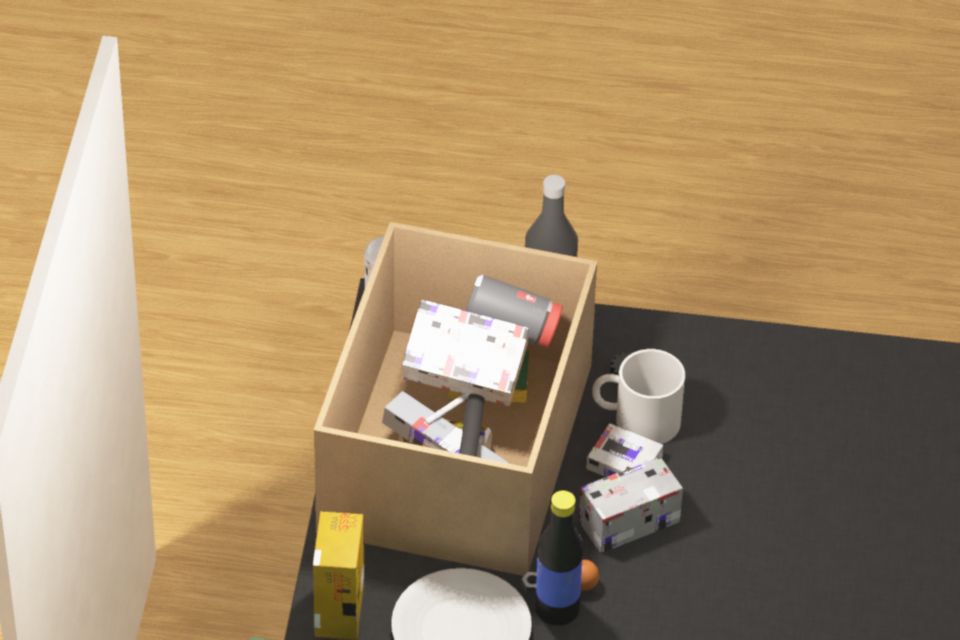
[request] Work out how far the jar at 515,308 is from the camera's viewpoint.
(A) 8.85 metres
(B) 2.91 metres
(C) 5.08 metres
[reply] (C) 5.08 metres
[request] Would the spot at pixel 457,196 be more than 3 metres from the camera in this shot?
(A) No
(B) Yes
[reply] (B) Yes
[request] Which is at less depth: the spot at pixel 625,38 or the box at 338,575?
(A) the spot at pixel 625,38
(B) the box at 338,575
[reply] (B) the box at 338,575
